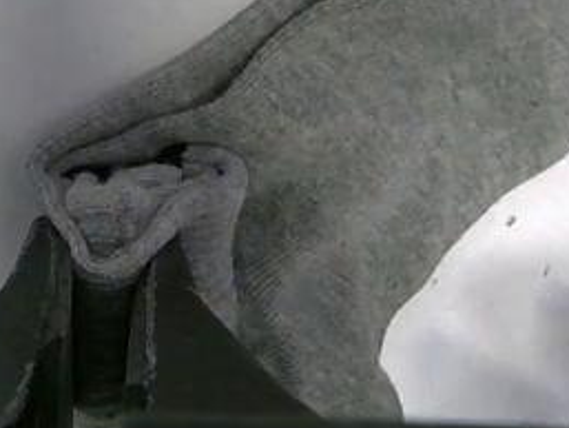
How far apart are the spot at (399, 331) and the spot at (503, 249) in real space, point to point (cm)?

I get 3.2 centimeters.

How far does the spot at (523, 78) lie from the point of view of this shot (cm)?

About 17.7 centimeters from the camera.

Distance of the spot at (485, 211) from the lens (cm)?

I'd say 20.0 centimeters.

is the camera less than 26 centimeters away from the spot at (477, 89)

Yes

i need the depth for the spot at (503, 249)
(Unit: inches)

Close to 8.7 inches.

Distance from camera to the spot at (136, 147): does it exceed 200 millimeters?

No

